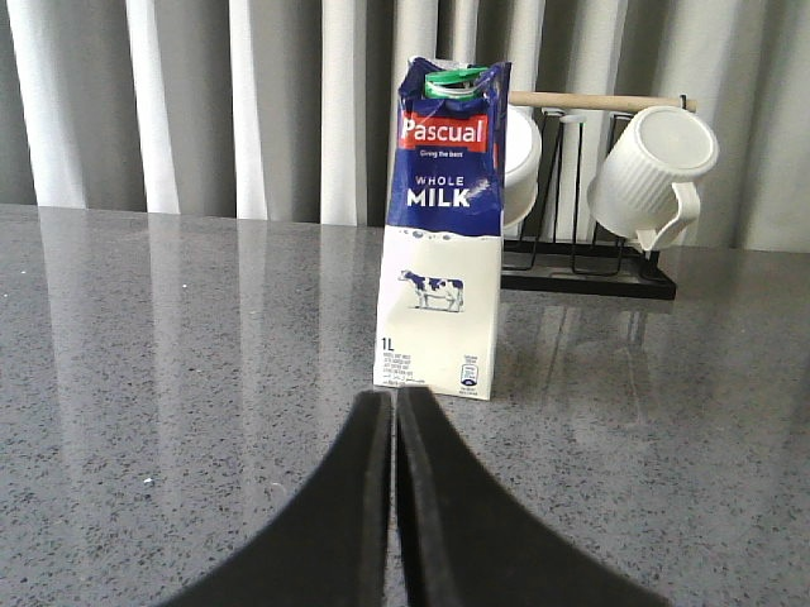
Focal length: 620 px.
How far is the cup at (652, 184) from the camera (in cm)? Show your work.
Physical span ~ 11.6 cm
Opposite edges: (623, 235), (694, 116)
Span in the image = sqrt((694 - 623)**2 + (235 - 116)**2) = 139 px
Depth = focal length * physical span / span in the image = 620 * 11.6 / 139 = 51.7 cm
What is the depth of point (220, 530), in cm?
27.3
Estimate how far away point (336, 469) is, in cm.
8.4
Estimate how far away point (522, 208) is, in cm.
55.8
